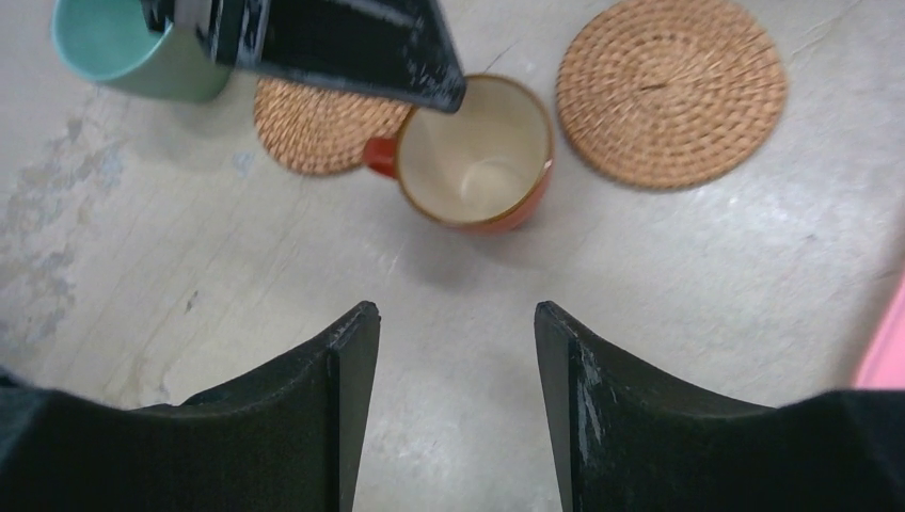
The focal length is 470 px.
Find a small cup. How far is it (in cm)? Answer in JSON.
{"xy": [466, 160], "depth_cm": 22.4}
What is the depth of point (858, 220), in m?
0.188
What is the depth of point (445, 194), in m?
0.214
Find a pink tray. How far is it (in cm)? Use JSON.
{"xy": [880, 370], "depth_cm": 17.2}
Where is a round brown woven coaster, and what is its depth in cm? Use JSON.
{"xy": [670, 84], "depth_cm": 21.3}
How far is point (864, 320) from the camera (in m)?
0.182
